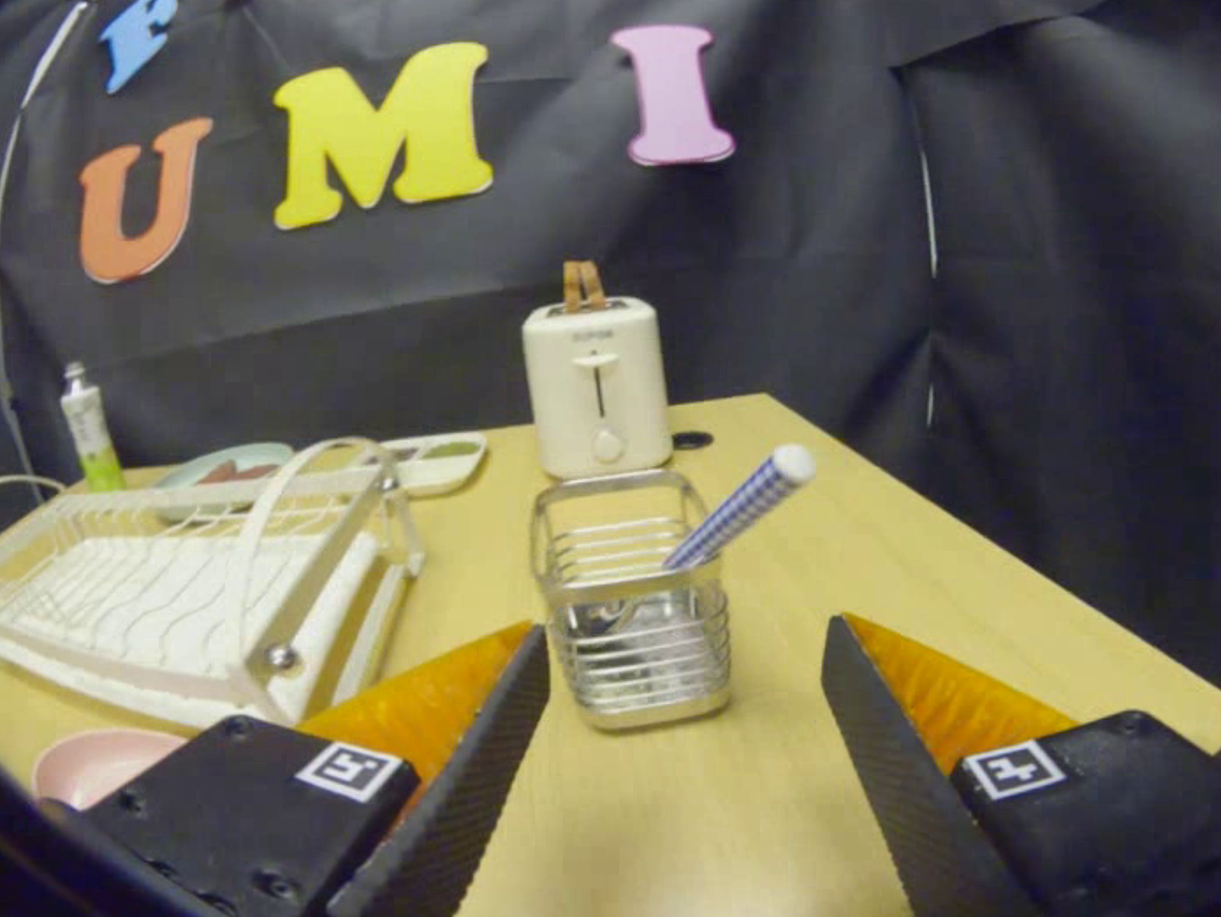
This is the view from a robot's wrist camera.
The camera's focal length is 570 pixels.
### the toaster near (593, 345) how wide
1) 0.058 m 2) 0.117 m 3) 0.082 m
2) 0.117 m

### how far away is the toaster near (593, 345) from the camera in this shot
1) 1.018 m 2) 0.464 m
2) 0.464 m

